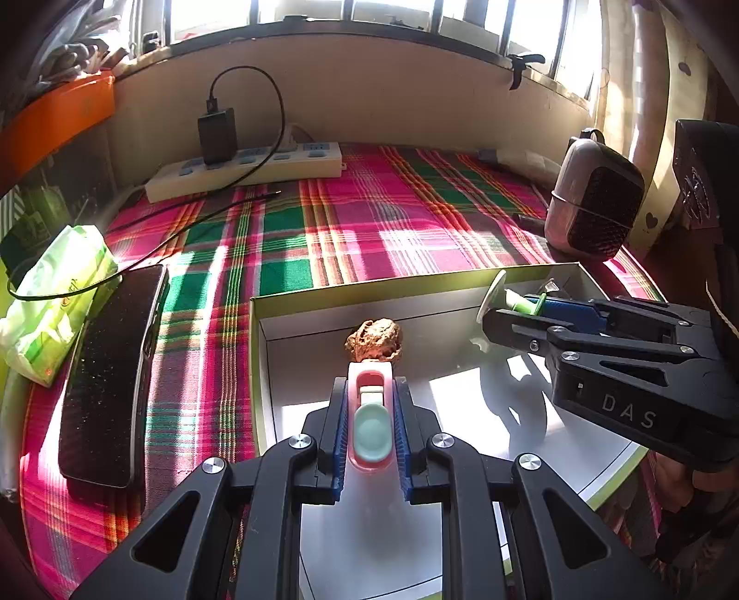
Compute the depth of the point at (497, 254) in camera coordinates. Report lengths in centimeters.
23.9 cm.
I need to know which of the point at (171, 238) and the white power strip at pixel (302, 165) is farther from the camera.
The white power strip at pixel (302, 165) is farther.
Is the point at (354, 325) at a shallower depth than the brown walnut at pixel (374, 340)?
no
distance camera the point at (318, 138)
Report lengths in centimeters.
Looks like 39.0 cm.
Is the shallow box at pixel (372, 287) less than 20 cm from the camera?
yes
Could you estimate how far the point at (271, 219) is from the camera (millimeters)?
It's roughly 241 mm from the lens.
